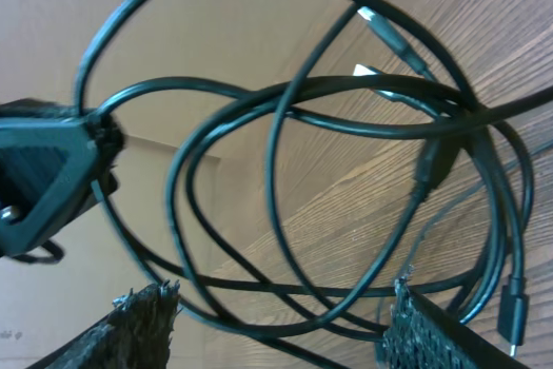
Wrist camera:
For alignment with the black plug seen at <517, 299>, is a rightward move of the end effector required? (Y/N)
Y.
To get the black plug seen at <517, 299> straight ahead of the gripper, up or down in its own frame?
Down.
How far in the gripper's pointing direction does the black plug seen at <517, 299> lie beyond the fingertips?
Around 3.0 cm.
